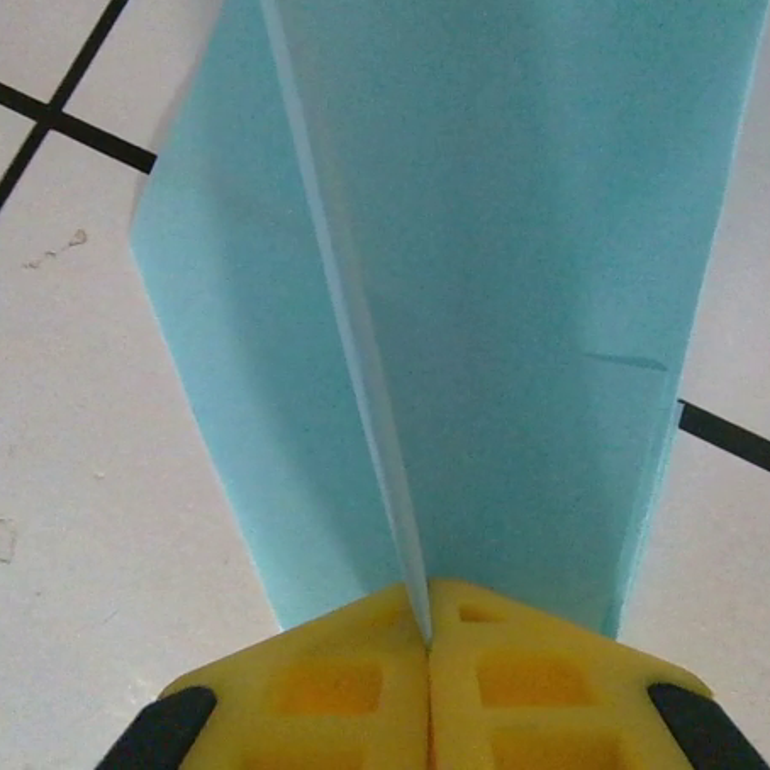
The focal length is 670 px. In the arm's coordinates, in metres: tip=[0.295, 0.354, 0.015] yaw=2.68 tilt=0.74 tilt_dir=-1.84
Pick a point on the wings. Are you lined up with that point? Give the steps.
Wings: pixel (531, 278)
Going straight down, the gripper lands at: (430, 615)
Offset right in the image ≈ 0.018 m
Offset up in the image ≈ 0.048 m
Image right, in the arm's axes = (cos(yaw), sin(yaw)) = (cos(2.68), sin(2.68)) = (-0.895, 0.445)
Image up, in the arm's axes = (-sin(yaw), cos(yaw)) = (-0.445, -0.895)
Move = offset right × image right + offset up × image up = 0.018 × (-0.895, 0.445) + 0.048 × (-0.445, -0.895) = (-0.037, -0.035) m
Goal = tip + move = (0.295, 0.354) + (-0.037, -0.035) = (0.258, 0.319) m
Length of the move = √((-0.037)² + (-0.035)²) = 0.051 m
Lined up (within 0.02 m)? 0.051 ≥ 0.02, so no
